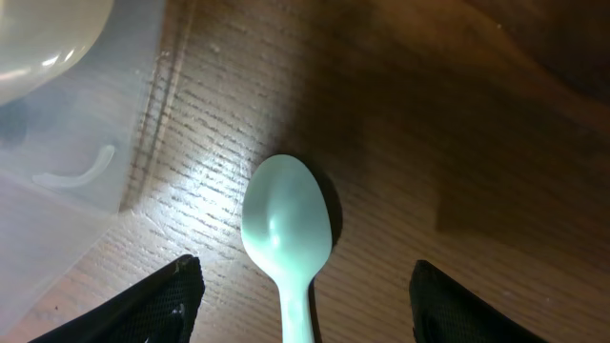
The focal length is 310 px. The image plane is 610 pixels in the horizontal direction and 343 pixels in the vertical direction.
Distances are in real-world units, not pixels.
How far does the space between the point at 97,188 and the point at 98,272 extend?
4.6 centimetres

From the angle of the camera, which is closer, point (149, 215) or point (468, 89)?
point (468, 89)

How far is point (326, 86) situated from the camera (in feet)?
0.325

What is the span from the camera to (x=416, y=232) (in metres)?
0.116

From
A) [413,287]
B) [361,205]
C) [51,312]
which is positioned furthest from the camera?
[51,312]

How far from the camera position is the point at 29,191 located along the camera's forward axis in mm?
129

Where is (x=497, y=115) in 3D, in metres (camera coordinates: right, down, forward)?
(0.061, -0.017, 0.097)

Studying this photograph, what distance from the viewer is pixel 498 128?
0.098 m

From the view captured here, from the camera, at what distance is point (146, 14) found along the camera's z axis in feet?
0.317

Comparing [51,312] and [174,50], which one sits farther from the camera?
[51,312]

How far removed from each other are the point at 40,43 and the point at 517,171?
16.5cm

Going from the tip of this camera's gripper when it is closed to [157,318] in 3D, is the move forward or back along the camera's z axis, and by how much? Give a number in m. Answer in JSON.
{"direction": "back", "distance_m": 0.026}

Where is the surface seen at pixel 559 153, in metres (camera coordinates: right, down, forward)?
(0.083, -0.005, 0.099)

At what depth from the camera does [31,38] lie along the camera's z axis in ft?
0.335

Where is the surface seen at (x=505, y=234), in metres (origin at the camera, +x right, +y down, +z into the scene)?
(0.075, 0.024, 0.112)

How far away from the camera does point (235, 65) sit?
0.100 meters

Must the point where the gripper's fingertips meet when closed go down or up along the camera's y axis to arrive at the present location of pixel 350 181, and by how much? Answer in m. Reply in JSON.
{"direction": "up", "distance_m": 0.031}

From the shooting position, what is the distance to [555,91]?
9.2cm

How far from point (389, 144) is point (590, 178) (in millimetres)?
67

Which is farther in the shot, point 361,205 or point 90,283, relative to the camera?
point 90,283

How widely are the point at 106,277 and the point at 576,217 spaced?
0.195 meters

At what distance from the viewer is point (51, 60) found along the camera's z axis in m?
0.105

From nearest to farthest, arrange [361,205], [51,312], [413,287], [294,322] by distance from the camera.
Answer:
[413,287]
[361,205]
[294,322]
[51,312]

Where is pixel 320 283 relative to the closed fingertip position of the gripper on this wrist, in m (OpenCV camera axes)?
(0.008, 0.013, 0.036)

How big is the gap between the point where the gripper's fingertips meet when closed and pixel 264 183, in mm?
36

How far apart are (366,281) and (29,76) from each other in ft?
0.484

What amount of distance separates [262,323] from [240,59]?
0.117 metres
